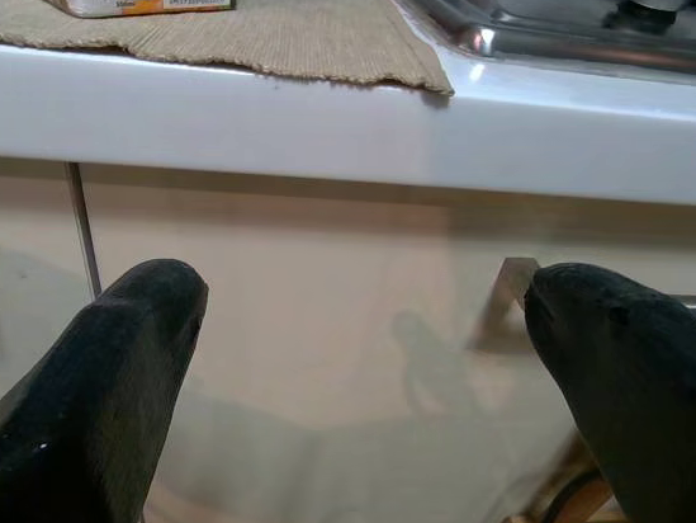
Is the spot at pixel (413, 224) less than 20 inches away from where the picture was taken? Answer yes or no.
yes
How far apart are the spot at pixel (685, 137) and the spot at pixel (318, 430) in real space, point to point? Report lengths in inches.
about 9.4 inches
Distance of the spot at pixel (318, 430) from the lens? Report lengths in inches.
about 12.3 inches
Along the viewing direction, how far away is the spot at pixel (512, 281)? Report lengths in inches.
about 9.5 inches
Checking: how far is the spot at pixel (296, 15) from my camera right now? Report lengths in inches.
about 8.7 inches
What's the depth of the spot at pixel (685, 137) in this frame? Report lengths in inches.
about 7.4 inches
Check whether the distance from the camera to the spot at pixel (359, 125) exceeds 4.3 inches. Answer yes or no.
yes
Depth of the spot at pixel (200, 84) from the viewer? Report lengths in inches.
about 6.2 inches
